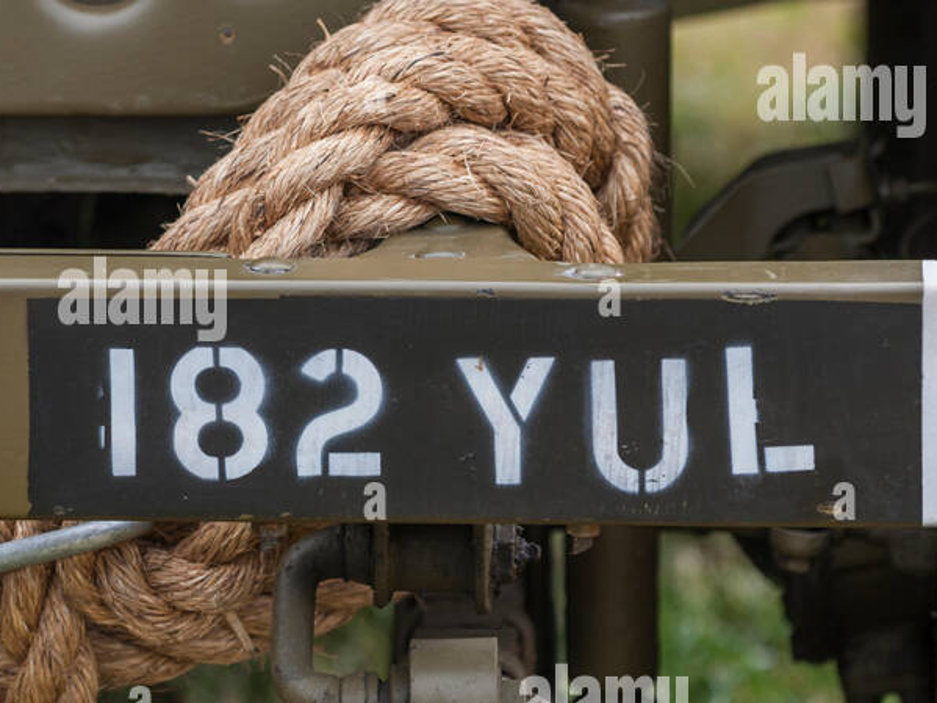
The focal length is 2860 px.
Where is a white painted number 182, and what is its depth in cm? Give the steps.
Location: (244, 414)
Edges: (108, 409), (379, 414)
Size in the image = sqrt((379 - 108)^2 + (414 - 409)^2) = 271 px
Actual size ≈ 10.6 cm
Distance from the camera = focal length * actual size / size in the image = 2860 * 10.6 / 271 = 111.9 cm
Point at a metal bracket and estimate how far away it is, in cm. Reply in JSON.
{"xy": [427, 672], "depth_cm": 120.7}
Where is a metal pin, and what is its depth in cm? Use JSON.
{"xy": [21, 553], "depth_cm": 118.3}
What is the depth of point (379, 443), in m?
1.120
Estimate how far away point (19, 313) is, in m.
1.136
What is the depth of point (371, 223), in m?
1.195
